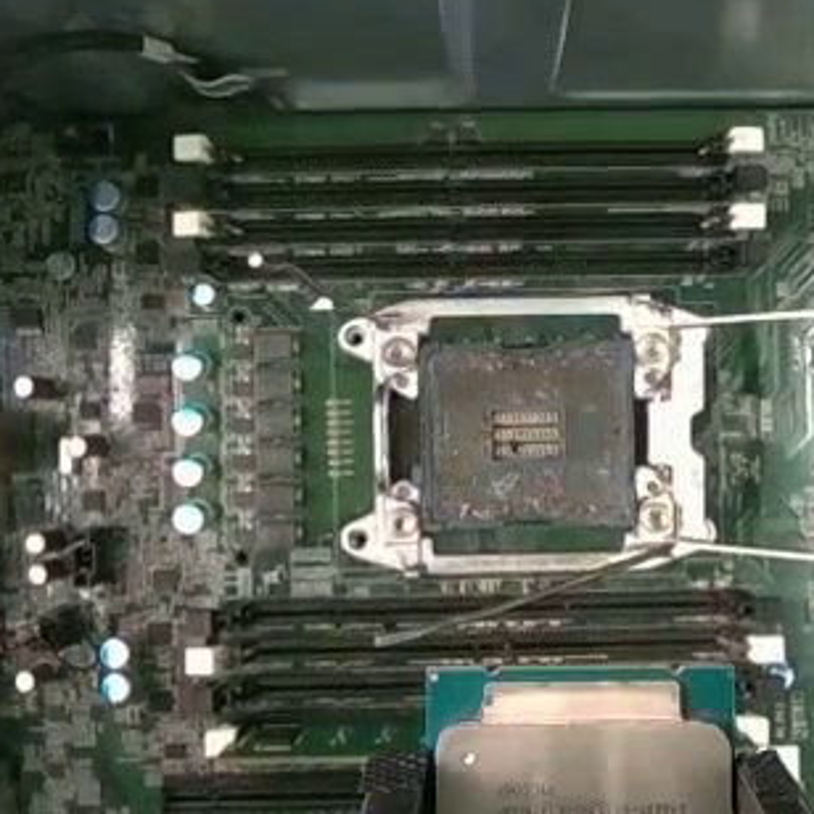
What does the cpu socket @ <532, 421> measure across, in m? My estimate is 0.086 m.
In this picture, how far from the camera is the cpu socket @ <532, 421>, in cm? Close to 28.9 cm.
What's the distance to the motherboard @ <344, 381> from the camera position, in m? Roughly 0.290 m from the viewpoint.
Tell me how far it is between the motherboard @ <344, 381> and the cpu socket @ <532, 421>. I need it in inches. Straight line: 2.1 in.
